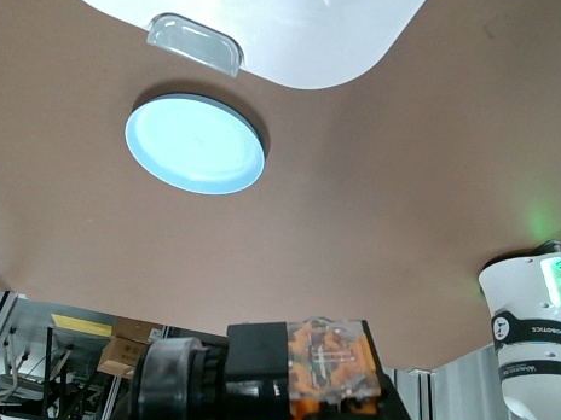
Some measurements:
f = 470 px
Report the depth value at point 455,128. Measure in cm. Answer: 56.5
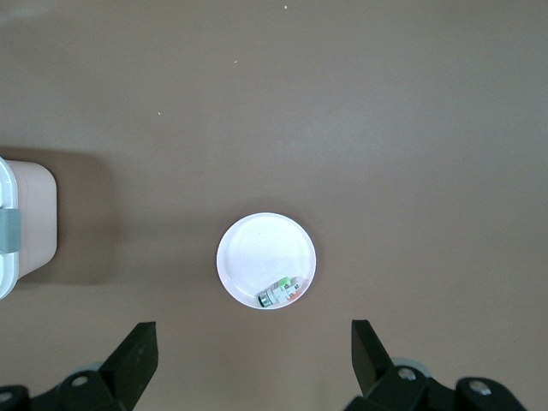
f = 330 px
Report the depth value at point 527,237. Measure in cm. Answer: 62.1
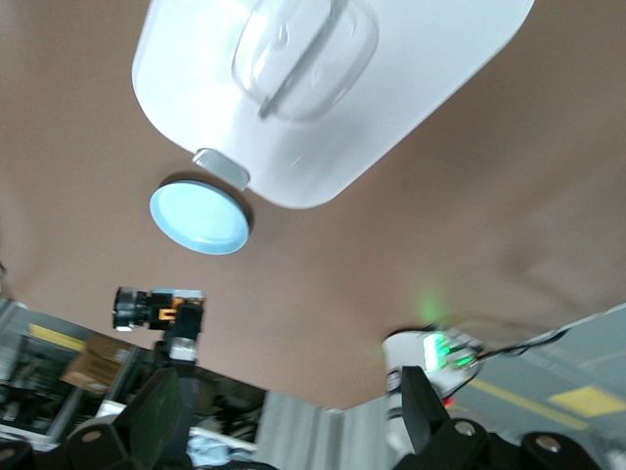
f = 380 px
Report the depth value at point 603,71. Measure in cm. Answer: 43.1
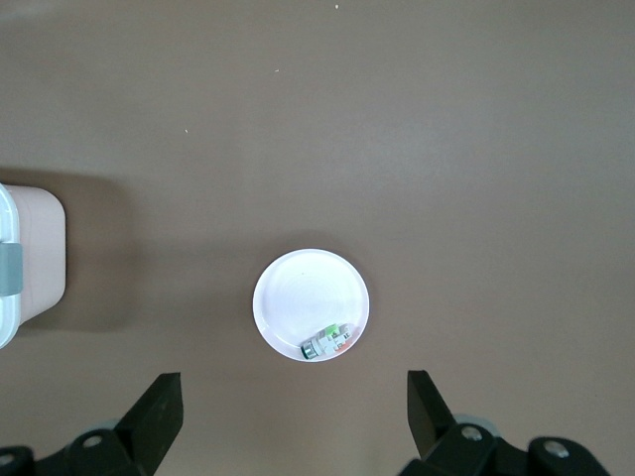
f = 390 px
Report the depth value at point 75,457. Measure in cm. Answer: 9.7
